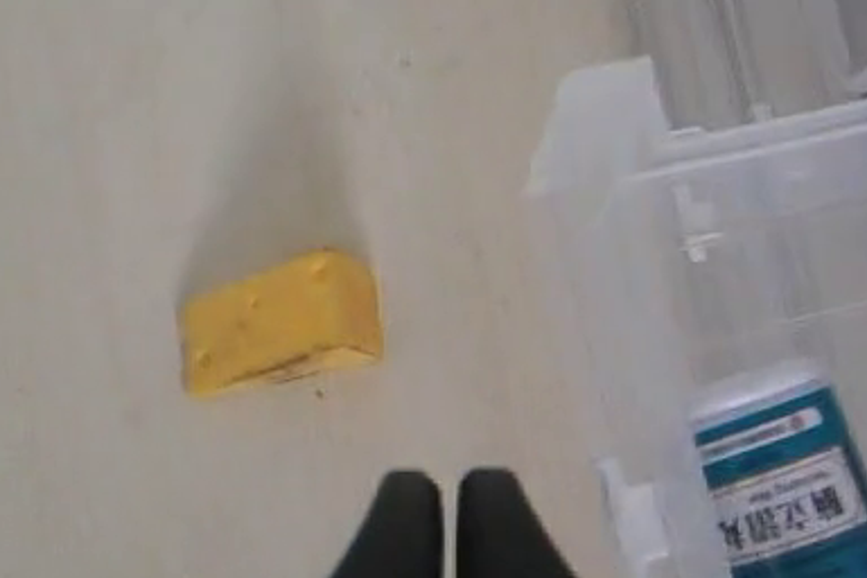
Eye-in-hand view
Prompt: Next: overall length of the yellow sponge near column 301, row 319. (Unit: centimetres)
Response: Roughly 7.0 cm.

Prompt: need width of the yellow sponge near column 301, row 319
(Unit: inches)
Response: That'd be about 1.5 in.

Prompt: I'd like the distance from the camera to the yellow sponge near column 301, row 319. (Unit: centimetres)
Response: About 37.2 cm from the camera.

